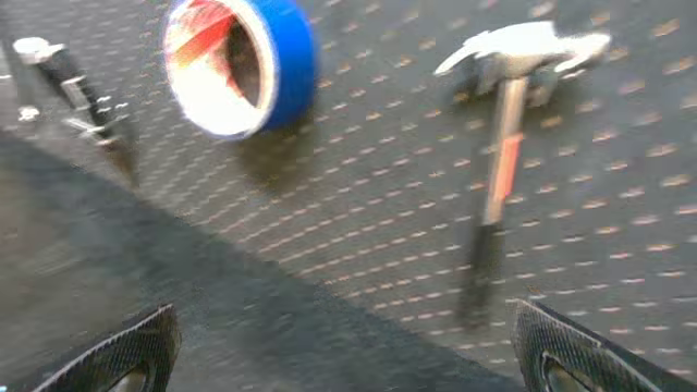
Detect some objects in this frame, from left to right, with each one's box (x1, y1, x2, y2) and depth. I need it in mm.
1. black perforated pegboard: [10, 0, 697, 380]; 265 mm
2. black metal tool: [13, 37, 137, 187]; 380 mm
3. blue tape roll: [164, 0, 317, 139]; 213 mm
4. black metal tool: [435, 22, 611, 327]; 174 mm

